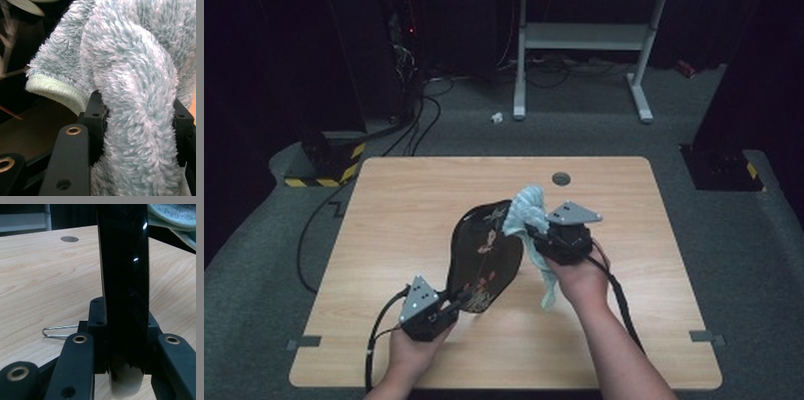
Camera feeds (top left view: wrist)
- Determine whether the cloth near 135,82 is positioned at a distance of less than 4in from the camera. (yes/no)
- Yes
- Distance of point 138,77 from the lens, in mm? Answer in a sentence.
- The estimated depth of point 138,77 from the camera is 77mm.
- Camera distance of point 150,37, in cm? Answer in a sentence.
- Point 150,37 appears at a camera distance of 7.7cm.
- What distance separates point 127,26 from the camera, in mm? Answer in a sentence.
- The distance between the lens and point 127,26 is 78mm.
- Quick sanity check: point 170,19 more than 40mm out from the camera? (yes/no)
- Yes
